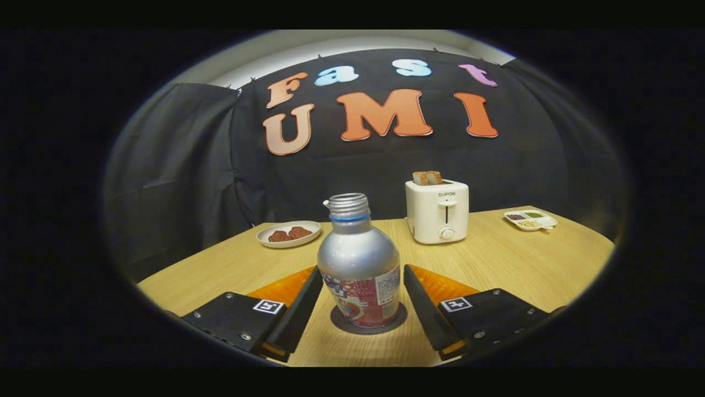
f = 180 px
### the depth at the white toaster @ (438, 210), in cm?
About 38.6cm.

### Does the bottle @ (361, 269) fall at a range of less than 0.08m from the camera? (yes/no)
No.

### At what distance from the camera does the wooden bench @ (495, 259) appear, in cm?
About 27.3cm.

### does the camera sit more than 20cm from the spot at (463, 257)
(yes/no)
Yes.

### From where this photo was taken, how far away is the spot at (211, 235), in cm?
About 83.4cm.

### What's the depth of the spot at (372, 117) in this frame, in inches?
About 28.3in.

